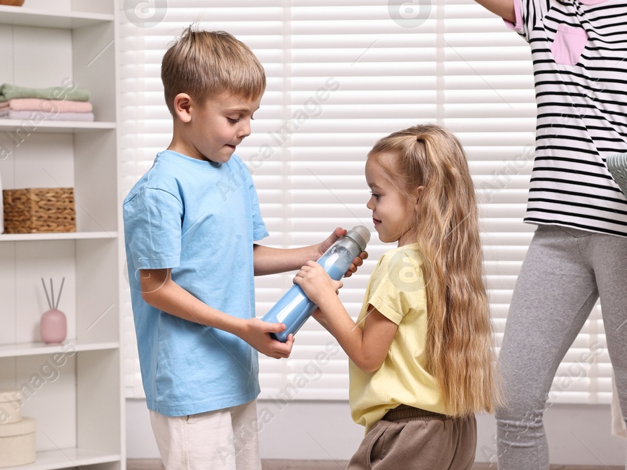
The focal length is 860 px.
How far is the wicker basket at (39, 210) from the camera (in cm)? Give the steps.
Edges: (3, 212), (75, 210)
Real span ≈ 22.7 cm
Span in pixels = √((75 - 3)² + (212 - 210)²) = 72 px
Distance = focal length · real span / span in pixels = 860 · 22.7 / 72 = 271.1 cm
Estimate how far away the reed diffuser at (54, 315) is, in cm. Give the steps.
Edges: (52, 278), (52, 343)
Real span ≈ 20.7 cm
Span in pixels = 343 - 278 = 65 px
Distance = focal length · real span / span in pixels = 860 · 20.7 / 65 = 273.9 cm
